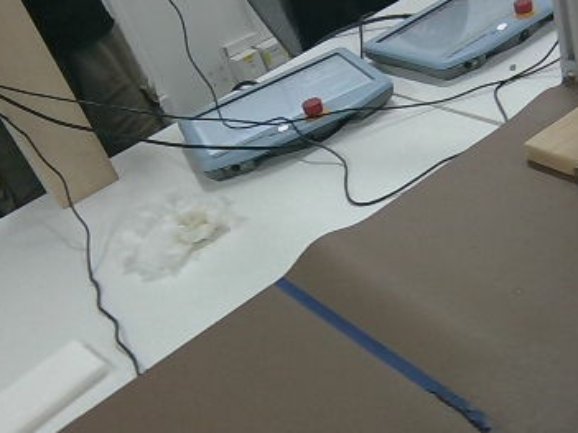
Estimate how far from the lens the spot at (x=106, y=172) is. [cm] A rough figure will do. Depth: 120 cm.
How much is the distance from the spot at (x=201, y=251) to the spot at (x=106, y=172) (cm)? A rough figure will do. ~29 cm
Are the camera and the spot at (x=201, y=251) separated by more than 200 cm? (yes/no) no
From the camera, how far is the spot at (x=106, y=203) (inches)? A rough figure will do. Roughly 48 in.
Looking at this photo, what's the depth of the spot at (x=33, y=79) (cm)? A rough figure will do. It's roughly 111 cm from the lens.
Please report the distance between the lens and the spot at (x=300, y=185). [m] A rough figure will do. 1.01 m from the camera.
